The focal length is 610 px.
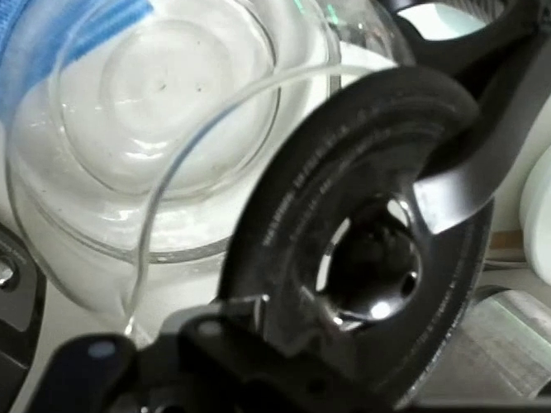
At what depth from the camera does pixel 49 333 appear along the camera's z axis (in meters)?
0.304

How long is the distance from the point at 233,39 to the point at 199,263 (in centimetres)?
11.9

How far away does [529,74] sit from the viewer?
0.574 ft

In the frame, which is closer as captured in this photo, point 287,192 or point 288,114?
point 287,192

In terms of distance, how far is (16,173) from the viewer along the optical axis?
0.832ft

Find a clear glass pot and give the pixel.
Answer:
(173, 87)

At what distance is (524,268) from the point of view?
439 millimetres

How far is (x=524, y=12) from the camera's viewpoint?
185 millimetres

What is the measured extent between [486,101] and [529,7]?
0.041m

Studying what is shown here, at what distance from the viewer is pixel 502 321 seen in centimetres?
35.6

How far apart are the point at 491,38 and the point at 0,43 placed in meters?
0.175

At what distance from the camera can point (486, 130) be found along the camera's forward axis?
0.533 ft

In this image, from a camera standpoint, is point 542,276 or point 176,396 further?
point 542,276

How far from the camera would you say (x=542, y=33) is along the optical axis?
0.183 metres

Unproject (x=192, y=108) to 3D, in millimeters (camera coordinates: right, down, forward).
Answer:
(-37, -45, 278)

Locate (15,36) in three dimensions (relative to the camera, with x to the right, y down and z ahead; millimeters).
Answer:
(-96, -63, 231)

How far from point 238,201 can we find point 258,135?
3.7 cm

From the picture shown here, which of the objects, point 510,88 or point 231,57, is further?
point 231,57
